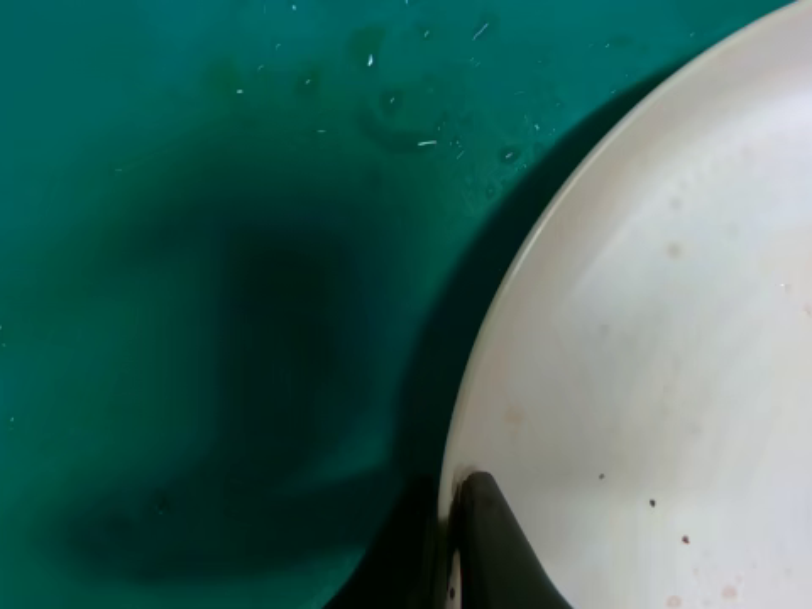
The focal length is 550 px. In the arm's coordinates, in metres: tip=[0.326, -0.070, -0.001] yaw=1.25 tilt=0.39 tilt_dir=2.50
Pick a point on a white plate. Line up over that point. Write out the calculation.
White plate: at (726, 371)
Going straight down, the gripper lands at: (440, 488)
Error right in the picture ≈ 0.055 m
Error up in the picture ≈ 0.021 m
Picture right, in the arm's axes = (cos(yaw), sin(yaw)) = (cos(1.25), sin(1.25)) = (0.315, 0.949)
Picture up, in the arm's axes = (-sin(yaw), cos(yaw)) = (-0.949, 0.315)
Move = error right × picture right + error up × picture up = 0.055 × (0.315, 0.949) + 0.021 × (-0.949, 0.315) = (-0.003, 0.059) m
New position = tip + move = (0.326, -0.070) + (-0.003, 0.059) = (0.323, -0.011) m
Length of the move = √((-0.003)² + 0.059²) = 0.059 m
Already lined up (within 0.02 m)? 0.059 ≥ 0.02, so no
